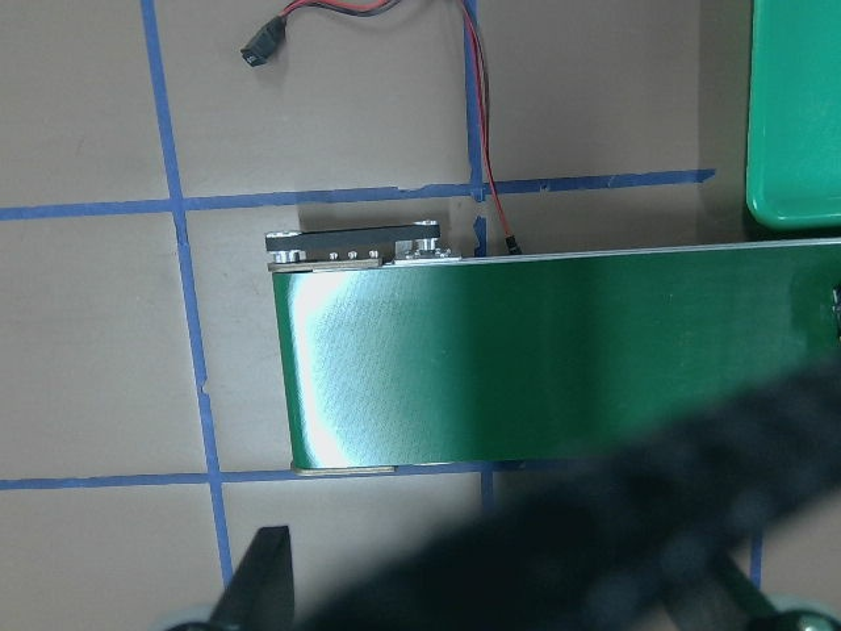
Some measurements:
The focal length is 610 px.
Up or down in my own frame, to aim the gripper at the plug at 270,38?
Up.

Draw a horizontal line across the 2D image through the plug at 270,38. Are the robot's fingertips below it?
Yes.

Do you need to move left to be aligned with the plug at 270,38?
yes

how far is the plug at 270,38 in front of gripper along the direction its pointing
About 0.308 meters.

